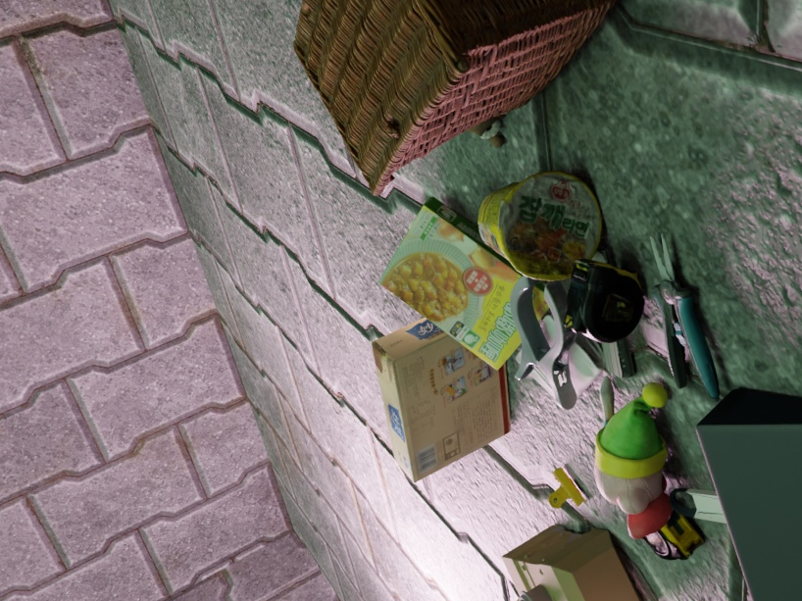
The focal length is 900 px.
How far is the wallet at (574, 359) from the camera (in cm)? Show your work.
Edge pixels: (539, 319), (599, 380)
Physical size across the line of sight ≈ 9.1 cm
Size in the image = √((599 - 539)² + (380 - 319)²) = 86 px
Distance = focal length × physical size / size in the image = 900 × 9.1 / 86 = 95.2 cm
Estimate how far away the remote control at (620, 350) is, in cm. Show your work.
Edge pixels: (596, 254), (627, 378)
Physical size across the line of sight ≈ 12.2 cm
Size in the image = √((627 - 596)² + (378 - 254)²) = 128 px
Distance = focal length × physical size / size in the image = 900 × 12.2 / 128 = 85.8 cm
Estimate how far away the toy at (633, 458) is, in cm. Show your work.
Edge pixels: (643, 386), (645, 538)
Physical size across the line of sight ≈ 14.7 cm
Size in the image = √((645 - 643)² + (538 - 386)²) = 152 px
Distance = focal length × physical size / size in the image = 900 × 14.7 / 152 = 87.0 cm
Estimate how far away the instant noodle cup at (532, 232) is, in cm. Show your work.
Edge pixels: (477, 222), (603, 222)
Physical size across the line of sight ≈ 11.8 cm
Size in the image = 603 - 477 = 126 px
Distance = focal length × physical size / size in the image = 900 × 11.8 / 126 = 84.3 cm
